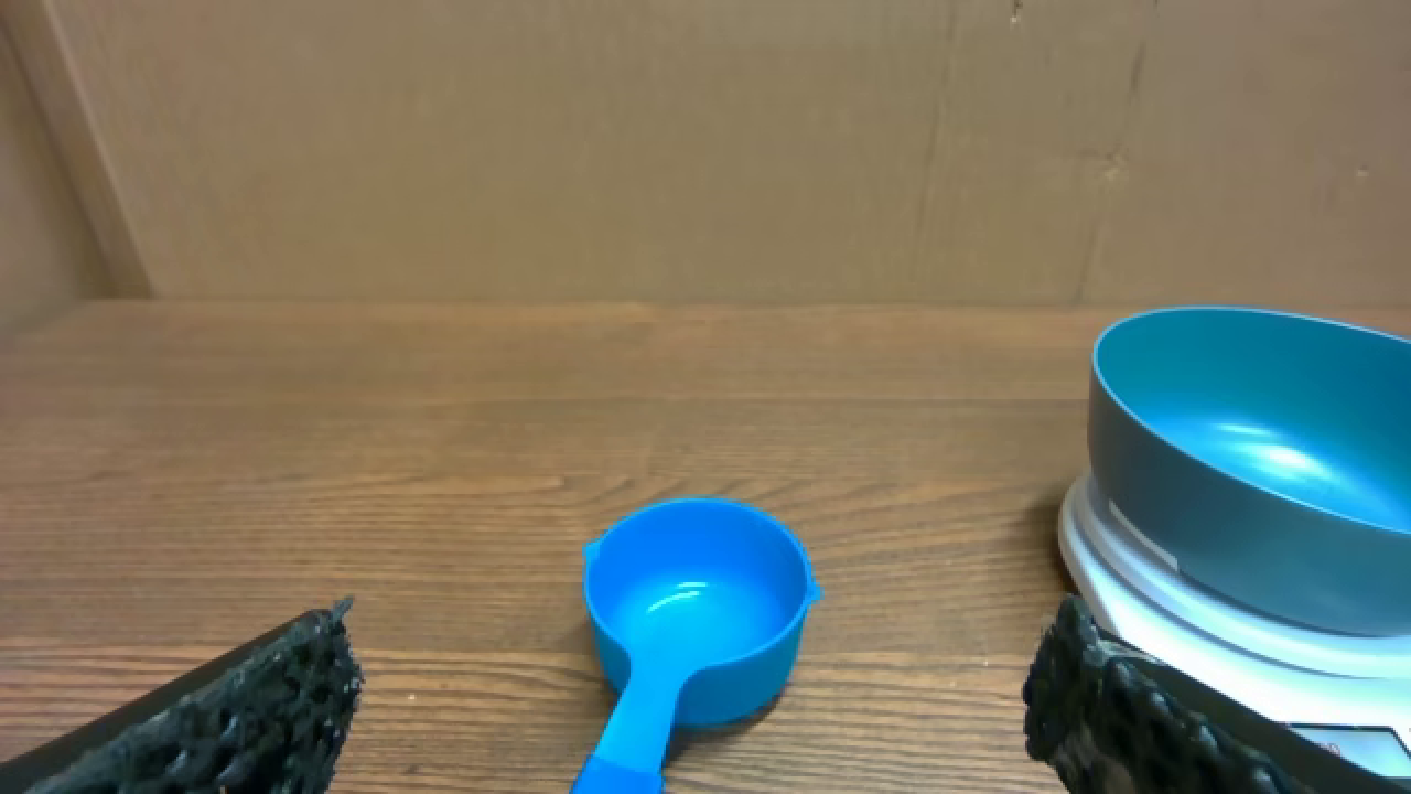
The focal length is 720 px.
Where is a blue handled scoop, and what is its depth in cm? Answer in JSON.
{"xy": [688, 614], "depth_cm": 30.9}
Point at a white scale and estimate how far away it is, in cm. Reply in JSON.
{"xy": [1189, 594], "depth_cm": 27.1}
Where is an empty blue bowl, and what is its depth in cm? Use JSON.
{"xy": [1257, 459], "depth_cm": 34.3}
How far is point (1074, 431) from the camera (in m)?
0.442
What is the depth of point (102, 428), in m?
0.445
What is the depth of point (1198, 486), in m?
0.246
